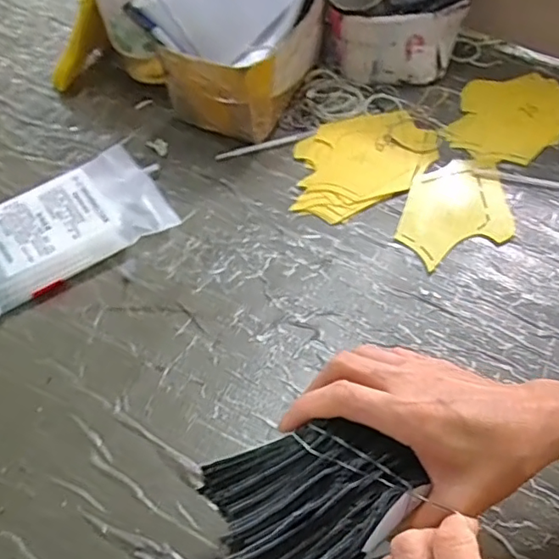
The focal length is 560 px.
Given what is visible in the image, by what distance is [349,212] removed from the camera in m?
0.54

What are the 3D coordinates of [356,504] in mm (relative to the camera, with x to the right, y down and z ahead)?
(40, 116, 275)

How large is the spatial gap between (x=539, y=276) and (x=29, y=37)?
0.62 m

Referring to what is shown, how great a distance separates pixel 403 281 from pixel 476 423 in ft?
0.74

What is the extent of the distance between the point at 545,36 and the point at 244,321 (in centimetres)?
47.8

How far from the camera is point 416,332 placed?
45.7cm

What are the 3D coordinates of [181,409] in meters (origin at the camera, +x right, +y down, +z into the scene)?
(-0.074, 0.103, 0.440)

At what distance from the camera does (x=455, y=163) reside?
55.7 centimetres

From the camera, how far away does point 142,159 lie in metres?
0.60

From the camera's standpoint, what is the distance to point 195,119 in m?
0.60

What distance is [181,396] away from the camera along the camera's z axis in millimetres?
446

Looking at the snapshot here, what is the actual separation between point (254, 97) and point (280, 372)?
26.9cm

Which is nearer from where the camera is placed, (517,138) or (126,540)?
(126,540)

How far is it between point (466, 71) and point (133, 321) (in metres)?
0.45

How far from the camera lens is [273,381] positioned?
0.45m

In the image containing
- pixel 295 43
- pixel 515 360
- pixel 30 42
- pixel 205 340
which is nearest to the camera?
pixel 515 360

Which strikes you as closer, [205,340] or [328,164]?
[205,340]

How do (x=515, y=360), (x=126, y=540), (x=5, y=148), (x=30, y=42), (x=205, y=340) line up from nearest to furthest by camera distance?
(x=126, y=540) < (x=515, y=360) < (x=205, y=340) < (x=5, y=148) < (x=30, y=42)

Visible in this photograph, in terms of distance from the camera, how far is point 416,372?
29.7 centimetres

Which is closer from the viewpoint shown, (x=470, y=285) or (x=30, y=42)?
(x=470, y=285)

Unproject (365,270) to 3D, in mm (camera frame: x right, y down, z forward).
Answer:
(78, -7, 498)

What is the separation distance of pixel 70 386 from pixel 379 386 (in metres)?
0.27

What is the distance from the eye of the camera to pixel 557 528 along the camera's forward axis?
350 millimetres
